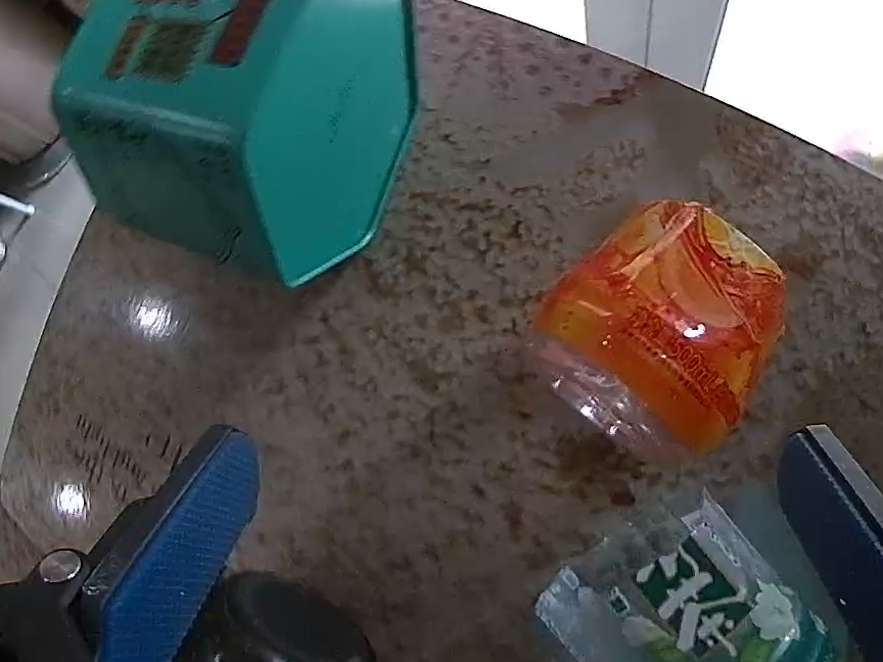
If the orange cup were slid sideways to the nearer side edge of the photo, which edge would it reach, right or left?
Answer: right
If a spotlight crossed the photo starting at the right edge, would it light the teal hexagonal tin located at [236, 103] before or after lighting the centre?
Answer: after
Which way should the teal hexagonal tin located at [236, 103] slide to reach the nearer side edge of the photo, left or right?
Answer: left
